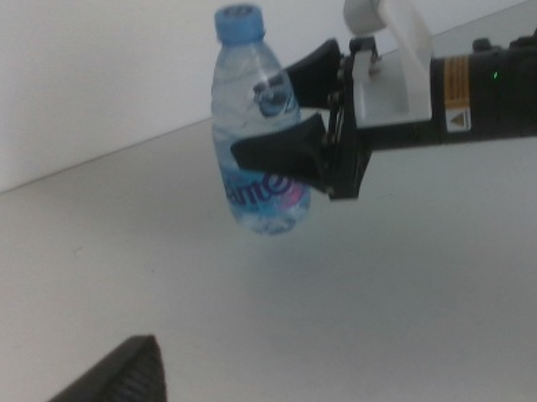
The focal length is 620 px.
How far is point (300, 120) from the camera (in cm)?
41.4
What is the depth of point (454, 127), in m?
0.375
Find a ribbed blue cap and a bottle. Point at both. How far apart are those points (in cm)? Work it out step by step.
Ribbed blue cap: at (238, 18), depth ≈ 37.9 cm
Bottle: at (253, 96), depth ≈ 39.1 cm
Gap across the image ≈ 4.5 cm
Depth gap = 39.1 - 37.9 = 1.2 cm
Total distance = sqrt(gap across the image^2 + depth gap^2) = sqrt(4.5^2 + 1.2^2) = 4.7 cm
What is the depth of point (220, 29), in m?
0.383
